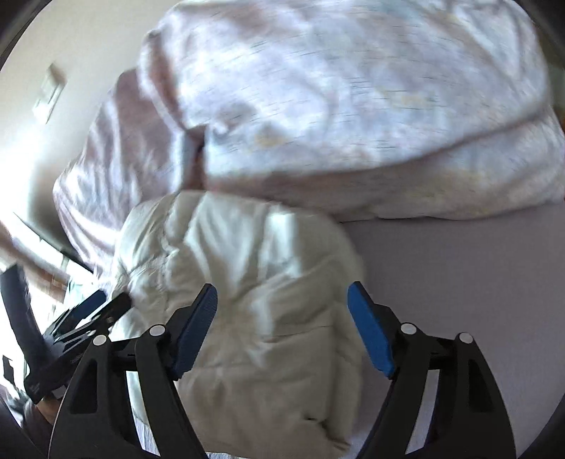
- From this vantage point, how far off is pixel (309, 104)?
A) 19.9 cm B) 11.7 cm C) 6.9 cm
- A
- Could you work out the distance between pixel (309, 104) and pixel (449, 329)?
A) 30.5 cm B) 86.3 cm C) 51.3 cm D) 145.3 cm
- A
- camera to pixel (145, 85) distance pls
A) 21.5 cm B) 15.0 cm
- A
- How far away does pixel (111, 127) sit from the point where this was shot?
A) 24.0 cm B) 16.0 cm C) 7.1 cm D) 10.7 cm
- A
